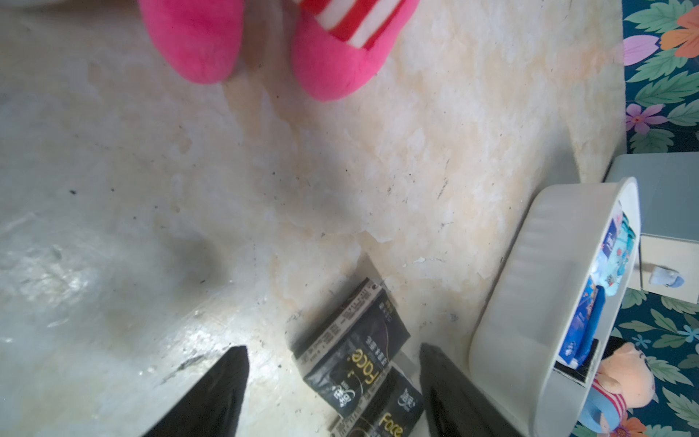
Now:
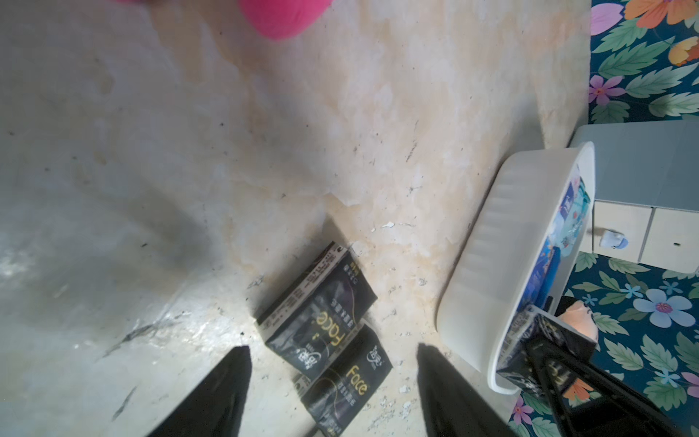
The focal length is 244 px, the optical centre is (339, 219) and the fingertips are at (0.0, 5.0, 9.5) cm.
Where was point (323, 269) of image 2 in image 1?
[359, 306]
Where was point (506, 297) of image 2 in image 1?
[547, 340]
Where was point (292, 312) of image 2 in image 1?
[329, 348]
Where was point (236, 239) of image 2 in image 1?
[280, 275]
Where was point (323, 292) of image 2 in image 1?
[359, 329]
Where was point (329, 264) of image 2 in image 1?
[365, 301]
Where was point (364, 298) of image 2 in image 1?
[398, 336]
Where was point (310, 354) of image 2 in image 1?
[345, 391]
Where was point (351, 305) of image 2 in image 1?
[385, 343]
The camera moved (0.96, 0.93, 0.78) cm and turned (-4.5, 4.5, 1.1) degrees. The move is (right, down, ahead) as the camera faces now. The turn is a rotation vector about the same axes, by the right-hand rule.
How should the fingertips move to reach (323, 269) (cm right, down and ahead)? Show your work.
Match in image 1: (359, 306)
Lens distortion: small
Corrected for the turn = (359, 306) rotated by (4.5, -4.5, -1.1) degrees = (341, 284)
Disparity in x = 341 - 323 = 18 px
Pixels from centre = 341 - 339 = 2 px
Depth = (focal length × move right - pixels from centre × move ahead) / disparity = (244 × 0.96 - 2 × 0.78) / 18 = (234.24 - 1.56) / 18 = 232.68 / 18 = 12.9 cm
Right of the camera ≈ -0.8 cm
Down from the camera ≈ 2.5 cm
From the fingertips = (right, down, depth) - fingertips = (-0.8, 2.5, 12.9) - (0.0, 5.0, 9.5) = (-0.8, -2.5, 3.4) cm
Between the fingers? no
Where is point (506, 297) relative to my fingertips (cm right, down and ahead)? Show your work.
Match in image 1: (547, 340)
Lens distortion: small, but non-square pixels can throw off triangulation
Depth by eye ≈ 20.8 cm
Right of the camera ≈ 14.4 cm
Down from the camera ≈ 6.2 cm
From the fingertips = (right, down, depth) - fingertips = (14.4, 6.2, 20.8) - (0.0, 5.0, 9.5) = (14.4, 1.2, 11.3) cm
Between the fingers? no
